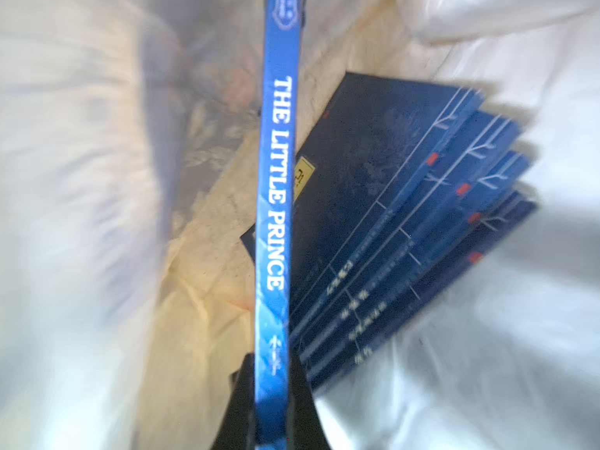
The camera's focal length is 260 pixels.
<question>distance from camera to the bright blue book near (273, 237) in centimetres? Answer in JSON.</question>
<answer>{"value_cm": 7}</answer>
<question>Determine whether the point at (499, 262) is positioned at a distance of less than 20cm from the camera. Answer in JSON.</question>
<answer>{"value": true}</answer>
<question>Between the bright blue book near (273, 237) and the point at (348, 260), how far is it in centimetres? Answer in JSON.</question>
<answer>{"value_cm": 10}</answer>
<question>How far off is the point at (440, 189) from whoever took this picture in centimetres? Answer in JSON.</question>
<answer>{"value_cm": 14}</answer>
<question>What's the range from the camera to the point at (460, 139) in centimetres? Answer in JSON.</question>
<answer>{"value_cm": 14}</answer>
<question>Tell me how far into the scene the point at (453, 293) sits, measured from the camera. Answer in centimetres. Answer in JSON.</question>
<answer>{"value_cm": 14}</answer>
<question>how far between the point at (460, 139) and the point at (499, 262)
Answer in centimetres. Answer in JSON.</question>
<answer>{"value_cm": 6}</answer>
<question>How far is the point at (438, 418) from where the picture was taken in centimetres? Answer in JSON.</question>
<answer>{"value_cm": 13}</answer>
